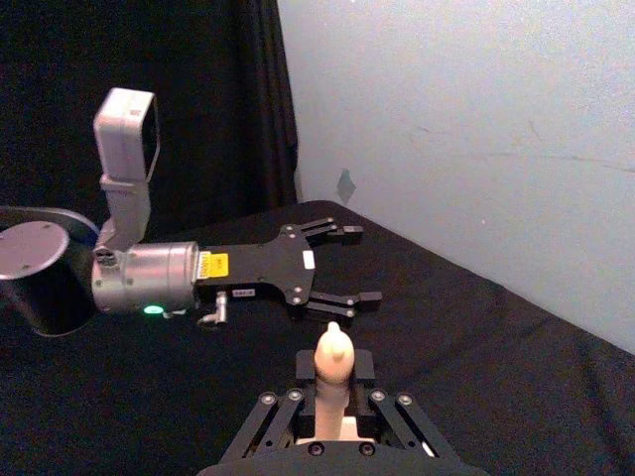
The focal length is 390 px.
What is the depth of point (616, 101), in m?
0.343
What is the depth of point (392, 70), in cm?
58.0
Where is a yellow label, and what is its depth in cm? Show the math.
Position in the image: (212, 265)
Edges: (197, 265), (228, 265)
Apparent size = 228 - 197 = 31 px
Physical size ≈ 2.5 cm
Depth = focal length · physical size / apparent size = 390 · 2.5 / 31 = 31.5 cm
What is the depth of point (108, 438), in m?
0.325
